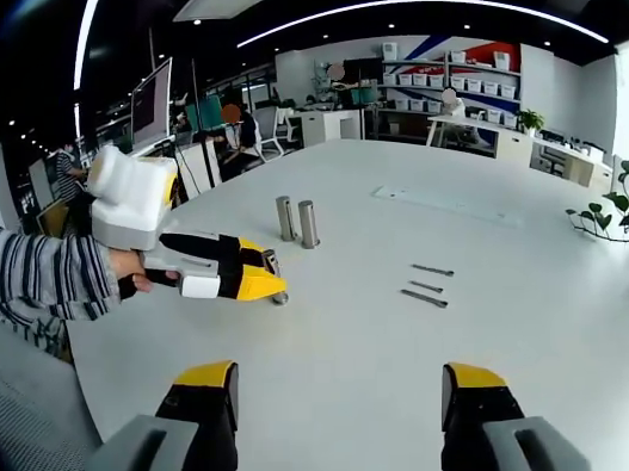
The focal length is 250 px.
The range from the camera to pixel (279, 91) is 5746 millimeters.
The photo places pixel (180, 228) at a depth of 226 millimeters.
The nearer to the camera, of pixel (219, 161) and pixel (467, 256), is pixel (467, 256).
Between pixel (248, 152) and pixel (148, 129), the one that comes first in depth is pixel (148, 129).
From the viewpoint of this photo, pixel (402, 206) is 440 millimeters away.
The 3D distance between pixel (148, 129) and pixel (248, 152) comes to 1892 millimeters.
